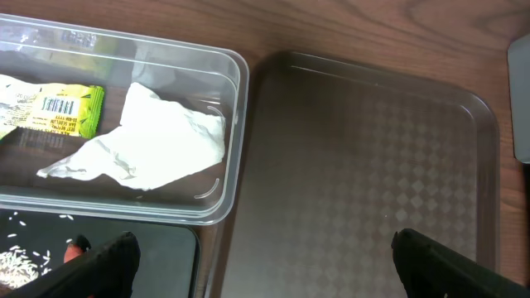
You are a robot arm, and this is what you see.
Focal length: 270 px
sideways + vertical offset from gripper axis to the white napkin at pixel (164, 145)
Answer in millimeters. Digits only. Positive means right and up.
[-102, -41]

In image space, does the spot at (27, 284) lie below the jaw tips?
yes

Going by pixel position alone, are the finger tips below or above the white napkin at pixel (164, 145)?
below

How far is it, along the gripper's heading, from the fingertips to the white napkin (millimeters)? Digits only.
170

